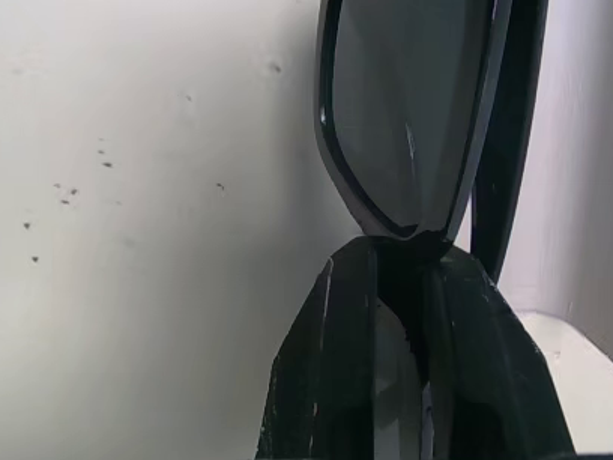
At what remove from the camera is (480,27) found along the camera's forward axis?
0.085 meters

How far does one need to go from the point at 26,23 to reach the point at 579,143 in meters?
0.182

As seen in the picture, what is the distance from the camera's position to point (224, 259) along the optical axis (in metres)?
0.193

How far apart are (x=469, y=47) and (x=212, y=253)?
0.121 metres

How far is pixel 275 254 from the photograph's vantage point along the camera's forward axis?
0.198 m

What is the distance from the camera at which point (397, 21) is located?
0.357 ft

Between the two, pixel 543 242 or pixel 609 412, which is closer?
pixel 543 242

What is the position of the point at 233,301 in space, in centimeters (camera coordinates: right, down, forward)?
(-2.4, 2.4, 20.0)

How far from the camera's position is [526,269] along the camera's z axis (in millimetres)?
231

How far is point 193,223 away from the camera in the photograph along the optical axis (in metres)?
0.185

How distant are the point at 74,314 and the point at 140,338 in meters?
0.022

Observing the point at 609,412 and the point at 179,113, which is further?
the point at 609,412

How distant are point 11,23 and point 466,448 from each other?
0.145 meters

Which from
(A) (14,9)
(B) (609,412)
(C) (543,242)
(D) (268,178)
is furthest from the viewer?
(B) (609,412)

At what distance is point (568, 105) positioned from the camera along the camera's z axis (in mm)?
209

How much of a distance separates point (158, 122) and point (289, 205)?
48 mm

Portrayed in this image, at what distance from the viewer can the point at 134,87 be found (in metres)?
0.166

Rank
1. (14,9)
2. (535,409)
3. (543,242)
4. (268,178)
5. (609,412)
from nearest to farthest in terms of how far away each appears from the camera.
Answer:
(535,409), (14,9), (268,178), (543,242), (609,412)

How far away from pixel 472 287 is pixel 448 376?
0.071 feet

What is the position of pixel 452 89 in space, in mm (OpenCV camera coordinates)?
(24, -23, 95)

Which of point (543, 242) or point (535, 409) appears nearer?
point (535, 409)

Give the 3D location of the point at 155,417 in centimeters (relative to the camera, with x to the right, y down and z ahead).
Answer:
(-5.1, 6.4, 20.7)

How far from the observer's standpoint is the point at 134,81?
165 millimetres
